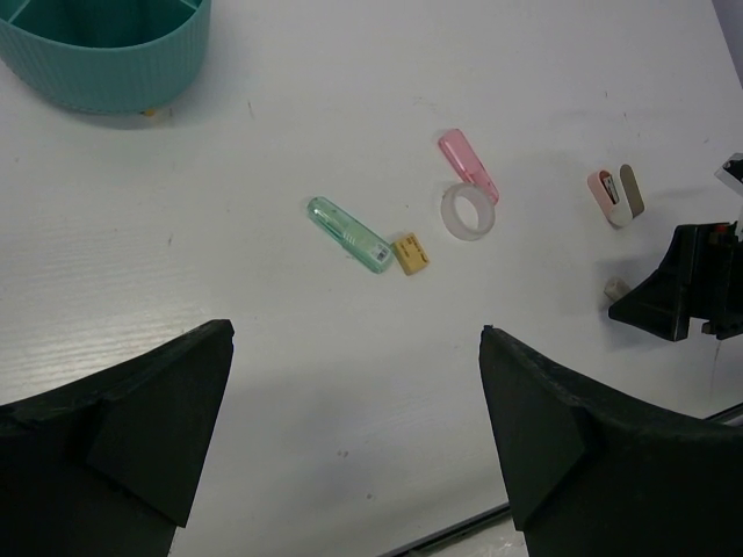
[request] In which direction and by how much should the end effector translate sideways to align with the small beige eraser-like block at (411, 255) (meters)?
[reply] 0.040 m right
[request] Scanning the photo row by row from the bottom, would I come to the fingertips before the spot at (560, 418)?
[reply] no
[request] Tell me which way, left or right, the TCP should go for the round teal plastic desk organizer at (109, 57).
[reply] left
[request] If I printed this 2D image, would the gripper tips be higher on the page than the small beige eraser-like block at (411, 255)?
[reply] no
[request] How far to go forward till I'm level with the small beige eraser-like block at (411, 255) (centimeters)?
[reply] ~19.3 cm
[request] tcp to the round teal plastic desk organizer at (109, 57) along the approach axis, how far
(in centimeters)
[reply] ~19.1 cm
